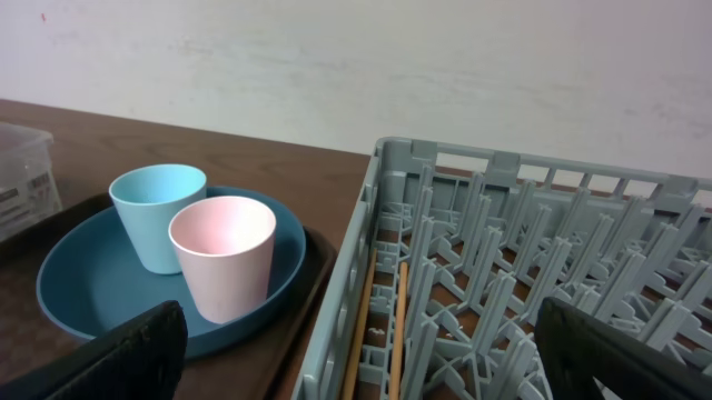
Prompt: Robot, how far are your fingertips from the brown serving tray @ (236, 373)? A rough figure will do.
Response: 0.20 m

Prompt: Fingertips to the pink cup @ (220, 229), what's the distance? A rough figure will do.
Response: 0.23 m

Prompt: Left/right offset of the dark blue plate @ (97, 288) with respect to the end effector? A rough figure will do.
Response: Left 0.22 m

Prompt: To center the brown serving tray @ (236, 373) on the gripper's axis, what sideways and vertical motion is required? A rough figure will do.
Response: Left 0.08 m / down 0.15 m

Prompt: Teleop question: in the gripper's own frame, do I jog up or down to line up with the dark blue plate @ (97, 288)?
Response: Down

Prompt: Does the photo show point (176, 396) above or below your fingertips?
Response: Below

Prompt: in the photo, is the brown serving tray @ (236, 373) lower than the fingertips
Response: Yes

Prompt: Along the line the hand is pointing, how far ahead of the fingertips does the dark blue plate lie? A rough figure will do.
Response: 0.17 m

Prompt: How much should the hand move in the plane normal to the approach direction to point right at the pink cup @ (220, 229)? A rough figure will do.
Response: Left 0.11 m / down 0.08 m

